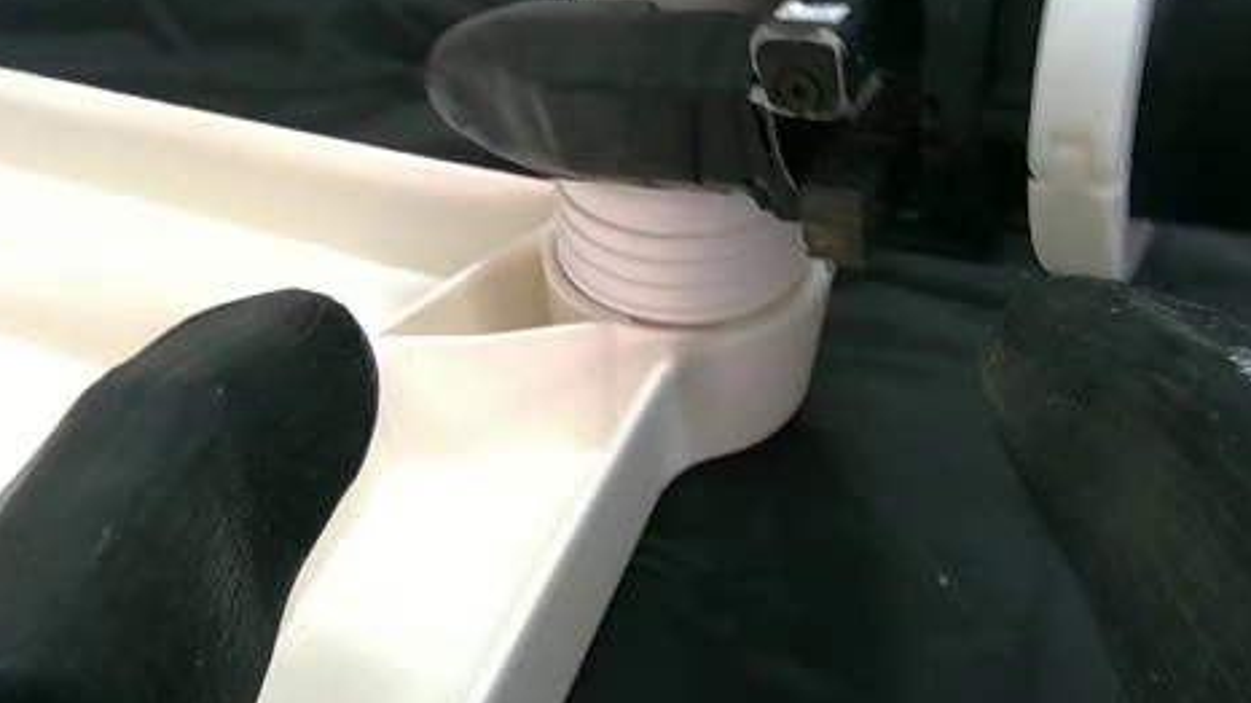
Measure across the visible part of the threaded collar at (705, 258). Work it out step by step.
Real size ≈ 4.6 cm
Endpoints: (546, 249), (808, 265)
Apparent size = √((808 − 546)² + (265 − 249)²) = 262 px
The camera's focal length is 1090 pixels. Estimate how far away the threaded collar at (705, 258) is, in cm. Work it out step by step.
Distance = focal length × real size / apparent size = 1090 × 4.6 / 262 = 19.1 cm
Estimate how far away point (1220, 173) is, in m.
0.123
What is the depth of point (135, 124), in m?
0.242
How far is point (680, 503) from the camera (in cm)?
19.0
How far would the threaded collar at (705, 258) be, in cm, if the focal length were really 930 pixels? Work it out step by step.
Distance = focal length × real size / apparent size = 930 × 4.6 / 262 = 16.3 cm
